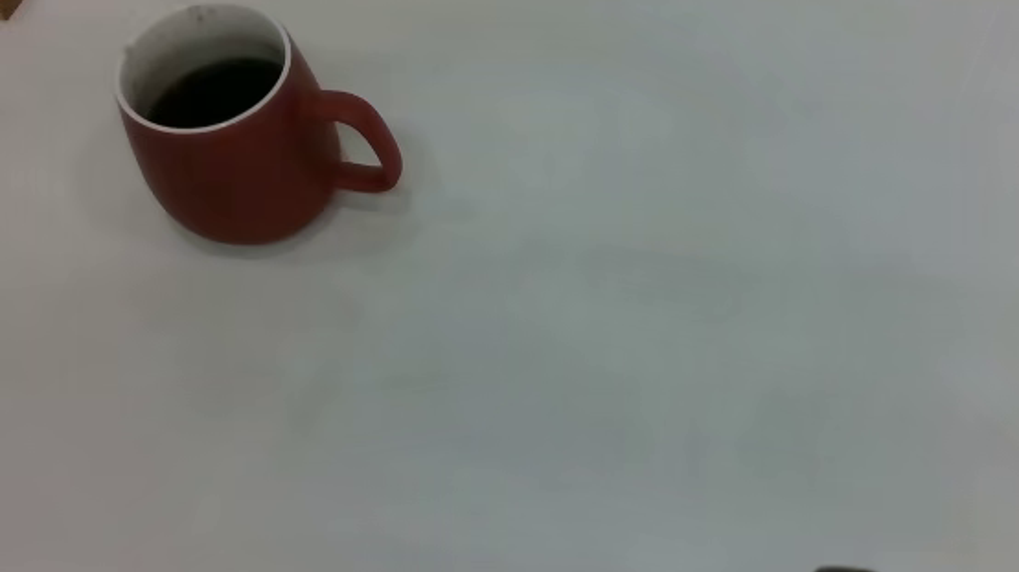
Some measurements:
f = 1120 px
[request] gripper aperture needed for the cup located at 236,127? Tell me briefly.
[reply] The span of the cup located at 236,127 from edge to edge is 9.4 centimetres.
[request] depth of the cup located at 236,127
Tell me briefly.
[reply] Seen from the camera, the cup located at 236,127 lies at a depth of 50.5 centimetres.
